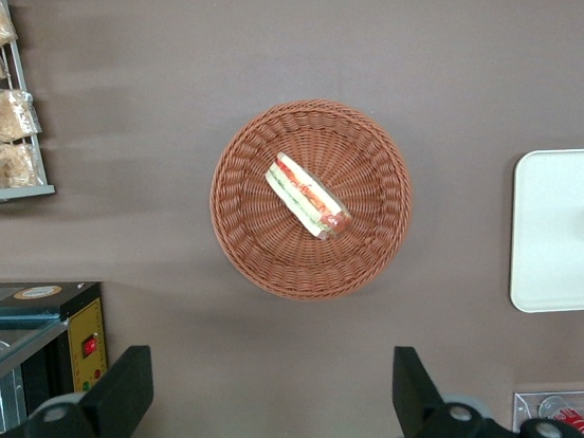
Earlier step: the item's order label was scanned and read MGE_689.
<question>What's the distance between the tray at (564, 262) and the spot at pixel (158, 317)? Round it.</question>
<answer>About 0.65 m</answer>
<question>Is the distance from the camera to the spot at pixel (420, 383) greater than the distance to the spot at pixel (549, 330)? Reply YES or NO.</question>
<answer>NO</answer>
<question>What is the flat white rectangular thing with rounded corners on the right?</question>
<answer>It looks like a plain white tray.</answer>
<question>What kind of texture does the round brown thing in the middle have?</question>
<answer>It has a woven, wicker-like texture running in rings.</answer>
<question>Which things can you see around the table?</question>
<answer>Wicker basket, wrapped sandwich, white tray, rack of packaged food, black and yellow machine, bottle, gripper fingers</answer>
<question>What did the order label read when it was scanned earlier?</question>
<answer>The order label read MGE_689.</answer>
